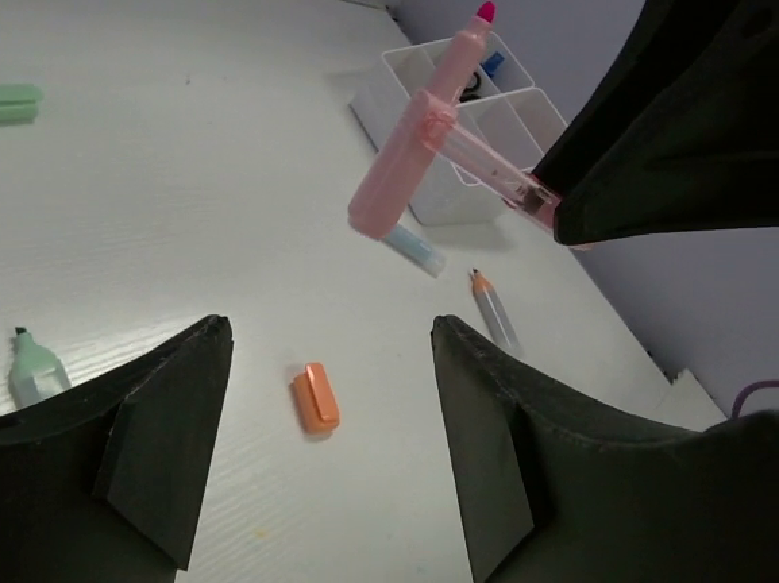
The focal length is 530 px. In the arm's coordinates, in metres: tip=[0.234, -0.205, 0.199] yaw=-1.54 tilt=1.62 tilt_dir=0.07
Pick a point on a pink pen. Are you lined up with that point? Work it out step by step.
Pink pen: at (398, 168)
Spot straight below the gripper: (147, 511)
Offset right in the picture ≈ 0.005 m
Offset up in the picture ≈ 0.041 m
Picture right, in the arm's axes = (cos(yaw), sin(yaw)) = (cos(-1.54), sin(-1.54)) = (0.031, -1.000)
Picture up, in the arm's axes = (-sin(yaw), cos(yaw)) = (1.000, 0.031)
Move = offset right × picture right + offset up × picture up = 0.005 × (0.031, -1.000) + 0.041 × (1.000, 0.031) = (0.041, -0.004) m
New position = tip + move = (0.234, -0.205) + (0.041, -0.004) = (0.275, -0.209) m
Distance to move = √(0.041² + (-0.004)²) = 0.041 m
Lined up (within 0.02 m)? 0.041 ≥ 0.02, so no
